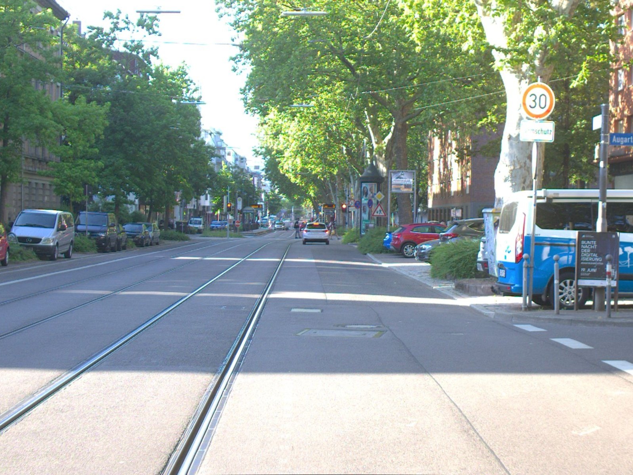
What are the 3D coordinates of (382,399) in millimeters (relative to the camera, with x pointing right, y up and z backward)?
(548, -1345, -11294)

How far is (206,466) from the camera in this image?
27.6 feet

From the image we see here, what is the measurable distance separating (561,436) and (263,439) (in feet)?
6.83

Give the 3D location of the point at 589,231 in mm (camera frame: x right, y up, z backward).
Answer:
(4630, 99, -22983)

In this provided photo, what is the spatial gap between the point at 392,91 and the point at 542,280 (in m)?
54.0

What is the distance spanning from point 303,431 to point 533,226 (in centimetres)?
1383

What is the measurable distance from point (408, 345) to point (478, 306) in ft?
30.4

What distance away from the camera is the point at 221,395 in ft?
38.7

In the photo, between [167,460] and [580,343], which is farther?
[580,343]

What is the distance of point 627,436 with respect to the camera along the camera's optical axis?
374 inches

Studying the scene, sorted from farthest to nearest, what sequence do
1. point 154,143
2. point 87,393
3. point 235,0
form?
point 154,143 → point 235,0 → point 87,393

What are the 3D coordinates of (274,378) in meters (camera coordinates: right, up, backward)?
(-0.40, -1.33, -12.86)

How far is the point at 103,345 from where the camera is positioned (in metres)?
16.0

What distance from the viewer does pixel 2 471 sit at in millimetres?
8154

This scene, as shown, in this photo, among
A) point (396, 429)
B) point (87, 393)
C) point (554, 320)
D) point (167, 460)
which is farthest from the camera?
point (554, 320)

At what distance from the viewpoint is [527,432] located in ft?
31.4

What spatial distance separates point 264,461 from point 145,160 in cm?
6995

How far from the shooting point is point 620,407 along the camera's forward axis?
1090cm

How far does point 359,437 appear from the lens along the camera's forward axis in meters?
9.43

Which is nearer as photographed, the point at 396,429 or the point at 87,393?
the point at 396,429

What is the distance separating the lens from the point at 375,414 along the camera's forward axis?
10.4m

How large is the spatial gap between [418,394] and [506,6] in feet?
83.2

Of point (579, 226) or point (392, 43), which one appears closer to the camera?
point (579, 226)
